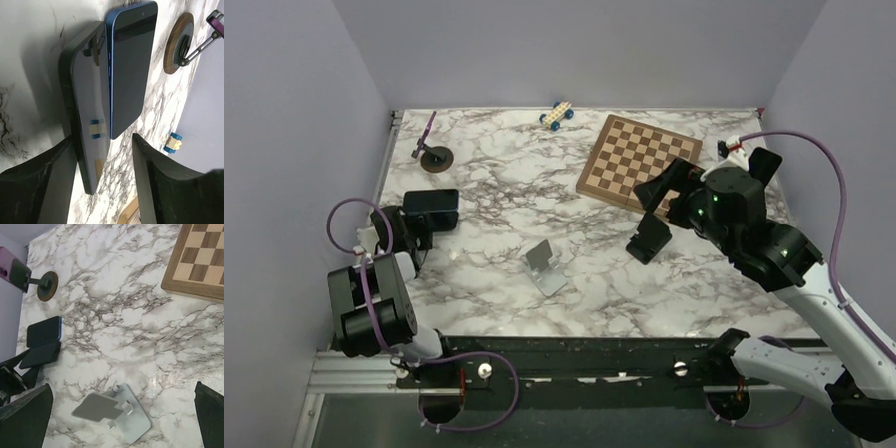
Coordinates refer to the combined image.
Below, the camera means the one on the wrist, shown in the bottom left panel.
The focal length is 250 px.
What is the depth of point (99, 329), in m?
0.59
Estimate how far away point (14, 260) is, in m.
0.65
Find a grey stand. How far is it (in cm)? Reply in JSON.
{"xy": [112, 411], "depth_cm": 45.9}
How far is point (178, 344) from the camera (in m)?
0.47
